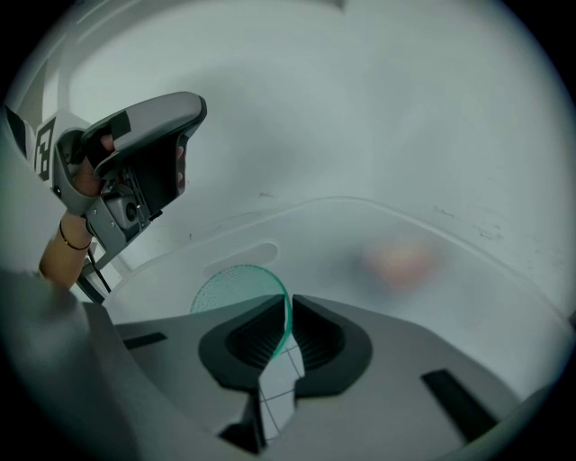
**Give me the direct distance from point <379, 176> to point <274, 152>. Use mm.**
~322 millimeters

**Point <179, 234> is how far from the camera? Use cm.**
~31.3 centimeters

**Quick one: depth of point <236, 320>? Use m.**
~0.061 meters

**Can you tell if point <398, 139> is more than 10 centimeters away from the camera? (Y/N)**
Y

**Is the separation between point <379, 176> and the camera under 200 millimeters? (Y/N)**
N

